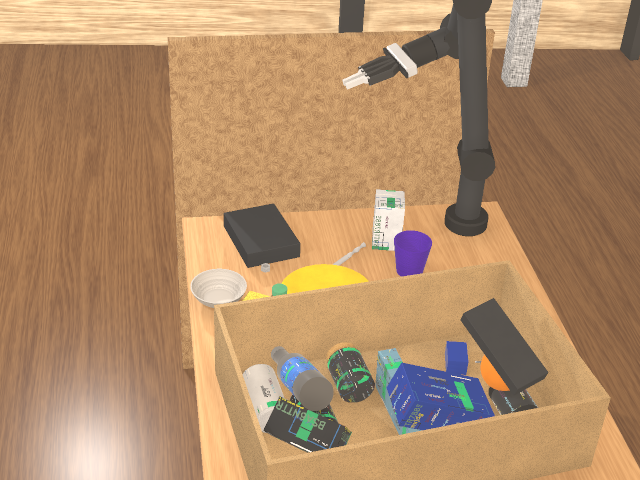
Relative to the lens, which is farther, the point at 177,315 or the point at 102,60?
the point at 102,60

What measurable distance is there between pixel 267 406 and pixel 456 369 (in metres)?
0.404

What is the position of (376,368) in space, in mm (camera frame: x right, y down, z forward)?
(111, 253, 2011)

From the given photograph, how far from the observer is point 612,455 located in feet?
6.085

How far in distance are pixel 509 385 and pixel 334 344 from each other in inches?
15.02

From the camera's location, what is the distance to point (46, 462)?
2.680m

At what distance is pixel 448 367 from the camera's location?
1998 millimetres

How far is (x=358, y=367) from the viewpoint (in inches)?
75.22

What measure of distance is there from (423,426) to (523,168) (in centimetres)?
242.0

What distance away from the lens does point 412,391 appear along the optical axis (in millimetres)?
1712

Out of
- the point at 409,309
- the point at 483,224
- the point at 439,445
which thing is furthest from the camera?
the point at 483,224

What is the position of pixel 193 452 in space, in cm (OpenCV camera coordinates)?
(-33.8, 56.8, 273.1)

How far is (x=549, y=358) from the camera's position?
6.268 ft

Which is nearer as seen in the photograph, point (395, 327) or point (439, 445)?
point (439, 445)

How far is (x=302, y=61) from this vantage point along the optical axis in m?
2.471

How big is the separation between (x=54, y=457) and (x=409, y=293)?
47.71 inches

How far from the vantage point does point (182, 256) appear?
2.754 m
